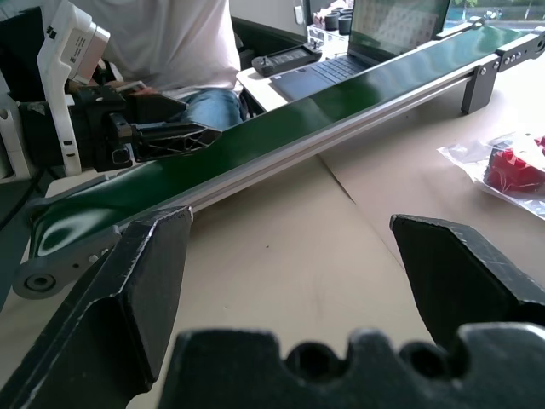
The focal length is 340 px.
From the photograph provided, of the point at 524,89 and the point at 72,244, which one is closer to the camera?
the point at 72,244

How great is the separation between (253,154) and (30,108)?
186mm

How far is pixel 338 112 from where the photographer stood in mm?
369

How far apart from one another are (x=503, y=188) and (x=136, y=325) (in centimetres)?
34.6

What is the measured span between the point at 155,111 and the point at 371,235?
240 mm

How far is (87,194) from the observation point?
1.076 feet

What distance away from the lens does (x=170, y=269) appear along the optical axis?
0.082 metres

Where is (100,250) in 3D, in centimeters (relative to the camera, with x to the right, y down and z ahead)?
(-14.3, 3.7, 28.2)

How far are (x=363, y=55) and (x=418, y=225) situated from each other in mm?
838

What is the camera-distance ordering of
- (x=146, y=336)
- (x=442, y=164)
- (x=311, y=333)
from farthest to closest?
(x=442, y=164) → (x=311, y=333) → (x=146, y=336)

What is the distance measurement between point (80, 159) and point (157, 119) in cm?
9.0

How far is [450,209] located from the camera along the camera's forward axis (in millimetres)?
326

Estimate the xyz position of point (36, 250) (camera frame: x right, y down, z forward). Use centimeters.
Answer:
(-20.2, 3.9, 28.8)

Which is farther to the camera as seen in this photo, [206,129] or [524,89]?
[524,89]

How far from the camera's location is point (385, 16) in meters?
0.705

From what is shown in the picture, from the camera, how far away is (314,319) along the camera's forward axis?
265 millimetres

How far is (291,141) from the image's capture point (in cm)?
34.3

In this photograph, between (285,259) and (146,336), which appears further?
(285,259)

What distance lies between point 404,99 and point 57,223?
37.8cm

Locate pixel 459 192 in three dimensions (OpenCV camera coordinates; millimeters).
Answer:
(193, -14, 340)

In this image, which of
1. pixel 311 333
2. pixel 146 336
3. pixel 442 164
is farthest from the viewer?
pixel 442 164

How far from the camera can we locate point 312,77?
0.800 metres

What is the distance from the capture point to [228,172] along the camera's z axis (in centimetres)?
32.4
